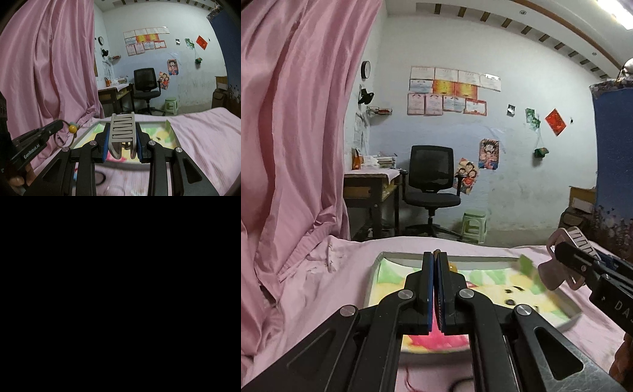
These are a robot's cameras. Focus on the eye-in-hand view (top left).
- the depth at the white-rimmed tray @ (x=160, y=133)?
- Roughly 0.34 m from the viewpoint.
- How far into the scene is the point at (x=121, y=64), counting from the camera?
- That's 2.03 m.
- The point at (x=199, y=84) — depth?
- It's about 1.58 m away.
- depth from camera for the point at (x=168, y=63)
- Depth: 1.73 m.
